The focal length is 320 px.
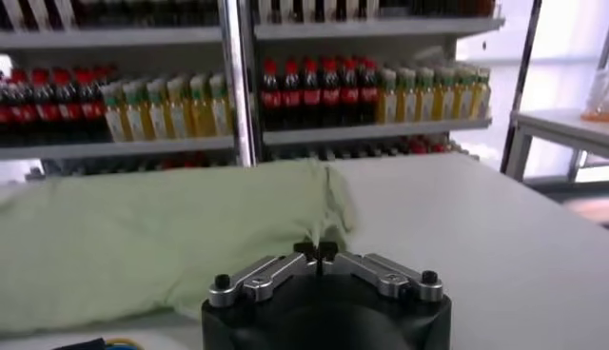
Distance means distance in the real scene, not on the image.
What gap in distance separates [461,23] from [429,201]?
93.3 cm

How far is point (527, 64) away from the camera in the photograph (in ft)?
3.532

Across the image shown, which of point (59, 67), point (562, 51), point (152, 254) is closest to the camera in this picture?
point (152, 254)

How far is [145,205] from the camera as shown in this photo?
1.630 feet

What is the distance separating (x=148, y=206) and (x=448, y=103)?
3.646ft

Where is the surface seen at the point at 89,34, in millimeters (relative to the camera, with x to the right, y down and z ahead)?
(-700, -462, 1003)

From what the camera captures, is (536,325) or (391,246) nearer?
(536,325)

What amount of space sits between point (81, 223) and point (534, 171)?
2583mm

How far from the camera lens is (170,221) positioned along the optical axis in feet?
1.482

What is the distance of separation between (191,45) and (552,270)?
1.437m

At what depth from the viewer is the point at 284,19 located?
1.082 m

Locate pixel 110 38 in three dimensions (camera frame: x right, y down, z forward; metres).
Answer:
(-0.640, -0.455, 1.014)

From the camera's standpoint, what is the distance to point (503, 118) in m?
1.852

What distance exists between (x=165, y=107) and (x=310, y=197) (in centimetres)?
84.6

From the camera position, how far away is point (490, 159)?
1916 millimetres

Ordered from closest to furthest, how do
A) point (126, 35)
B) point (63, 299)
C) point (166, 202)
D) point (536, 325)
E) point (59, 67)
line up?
point (536, 325), point (63, 299), point (166, 202), point (126, 35), point (59, 67)

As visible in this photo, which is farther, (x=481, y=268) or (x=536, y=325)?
(x=481, y=268)

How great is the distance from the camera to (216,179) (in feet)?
1.908

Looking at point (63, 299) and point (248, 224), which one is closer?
point (63, 299)

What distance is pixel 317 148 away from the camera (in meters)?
1.402

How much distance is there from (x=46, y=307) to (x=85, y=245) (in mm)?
108

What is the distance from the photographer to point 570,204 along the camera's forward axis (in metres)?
2.051

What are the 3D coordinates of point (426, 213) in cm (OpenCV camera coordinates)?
(17.0, 5.0, 45.0)
